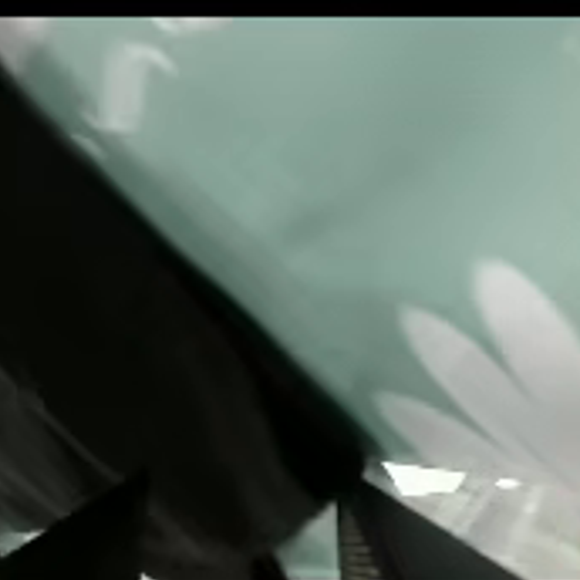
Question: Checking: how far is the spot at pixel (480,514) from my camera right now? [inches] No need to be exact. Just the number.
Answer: 7

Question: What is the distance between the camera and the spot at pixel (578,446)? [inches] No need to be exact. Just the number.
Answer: 6

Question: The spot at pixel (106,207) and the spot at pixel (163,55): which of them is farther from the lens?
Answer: spot at pixel (106,207)

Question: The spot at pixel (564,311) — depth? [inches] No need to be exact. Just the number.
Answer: 5

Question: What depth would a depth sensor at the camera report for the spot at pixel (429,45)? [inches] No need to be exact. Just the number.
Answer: 5

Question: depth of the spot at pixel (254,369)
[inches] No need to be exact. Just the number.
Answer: 7

